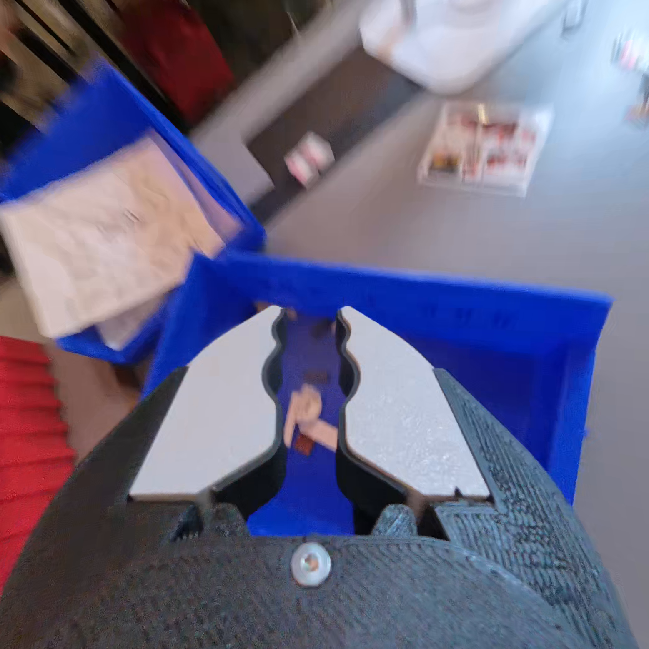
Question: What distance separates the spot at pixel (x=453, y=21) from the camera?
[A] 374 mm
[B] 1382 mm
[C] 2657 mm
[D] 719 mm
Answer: A

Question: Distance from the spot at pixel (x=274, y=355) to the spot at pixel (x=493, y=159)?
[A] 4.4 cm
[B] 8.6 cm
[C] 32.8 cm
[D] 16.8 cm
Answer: C

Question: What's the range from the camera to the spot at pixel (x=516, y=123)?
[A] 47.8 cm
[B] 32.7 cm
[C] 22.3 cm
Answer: B

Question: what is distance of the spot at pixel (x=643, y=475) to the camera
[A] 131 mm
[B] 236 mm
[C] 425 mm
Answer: B

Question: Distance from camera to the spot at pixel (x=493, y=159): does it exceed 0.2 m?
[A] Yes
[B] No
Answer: A

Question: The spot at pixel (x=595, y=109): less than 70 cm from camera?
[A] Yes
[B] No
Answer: A

